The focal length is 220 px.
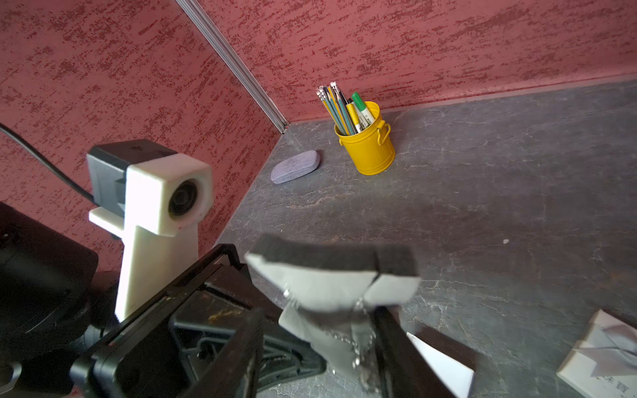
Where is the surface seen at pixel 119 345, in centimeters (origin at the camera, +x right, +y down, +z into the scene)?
(-8.9, 6.4, 10.2)

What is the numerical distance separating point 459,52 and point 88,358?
1.959 feet

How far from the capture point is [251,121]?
0.814 meters

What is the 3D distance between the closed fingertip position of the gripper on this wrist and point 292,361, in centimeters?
4.1

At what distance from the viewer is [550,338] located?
0.243m

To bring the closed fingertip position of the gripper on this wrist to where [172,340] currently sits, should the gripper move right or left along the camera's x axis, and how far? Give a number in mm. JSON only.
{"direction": "left", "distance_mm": 74}

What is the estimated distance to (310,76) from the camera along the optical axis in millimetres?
650

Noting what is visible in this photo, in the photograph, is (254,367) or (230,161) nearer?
(254,367)

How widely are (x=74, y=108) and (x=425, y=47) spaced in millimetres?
763

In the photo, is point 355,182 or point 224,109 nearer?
point 355,182

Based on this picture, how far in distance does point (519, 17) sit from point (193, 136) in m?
0.772

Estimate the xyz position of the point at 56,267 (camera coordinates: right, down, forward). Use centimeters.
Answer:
(-15.2, 4.0, 13.1)

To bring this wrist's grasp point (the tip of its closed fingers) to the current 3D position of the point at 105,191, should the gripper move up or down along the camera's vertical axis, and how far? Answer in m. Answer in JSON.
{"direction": "up", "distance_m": 0.052}

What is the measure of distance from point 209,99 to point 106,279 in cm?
65.3

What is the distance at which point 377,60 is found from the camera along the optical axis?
0.516 meters

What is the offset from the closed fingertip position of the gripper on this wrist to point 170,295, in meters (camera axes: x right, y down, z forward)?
(-0.084, 0.004, 0.034)

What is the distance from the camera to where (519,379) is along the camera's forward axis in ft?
0.786

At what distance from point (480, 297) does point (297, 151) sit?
562mm

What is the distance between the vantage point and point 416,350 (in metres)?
0.071

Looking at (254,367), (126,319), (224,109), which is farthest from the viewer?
(224,109)

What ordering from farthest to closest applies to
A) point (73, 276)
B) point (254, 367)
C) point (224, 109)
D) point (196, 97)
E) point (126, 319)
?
1. point (224, 109)
2. point (196, 97)
3. point (73, 276)
4. point (126, 319)
5. point (254, 367)

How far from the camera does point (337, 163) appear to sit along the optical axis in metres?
0.580

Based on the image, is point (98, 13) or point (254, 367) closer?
point (254, 367)

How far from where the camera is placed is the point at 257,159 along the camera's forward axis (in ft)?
2.798

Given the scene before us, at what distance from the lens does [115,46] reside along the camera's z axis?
530mm

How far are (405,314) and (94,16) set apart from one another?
0.845 meters

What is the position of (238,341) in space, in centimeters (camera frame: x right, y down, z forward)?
(-2.5, 4.5, 7.4)
